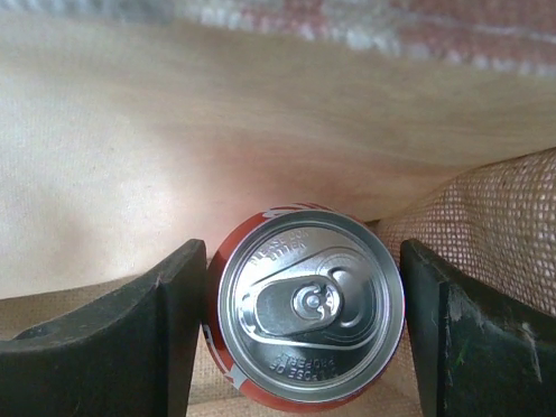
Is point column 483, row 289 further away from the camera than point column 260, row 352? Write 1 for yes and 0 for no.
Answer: 0
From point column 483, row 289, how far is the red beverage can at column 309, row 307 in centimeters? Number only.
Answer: 4.5
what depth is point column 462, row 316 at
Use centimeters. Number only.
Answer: 8.7
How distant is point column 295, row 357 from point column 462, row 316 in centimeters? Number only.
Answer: 5.0
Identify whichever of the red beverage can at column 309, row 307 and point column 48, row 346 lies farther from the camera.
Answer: red beverage can at column 309, row 307
